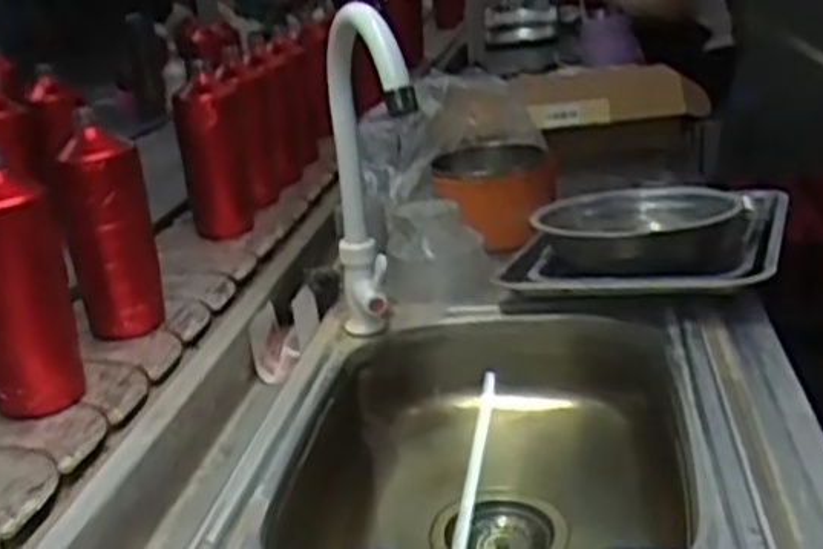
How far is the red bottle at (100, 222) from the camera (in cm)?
87.6
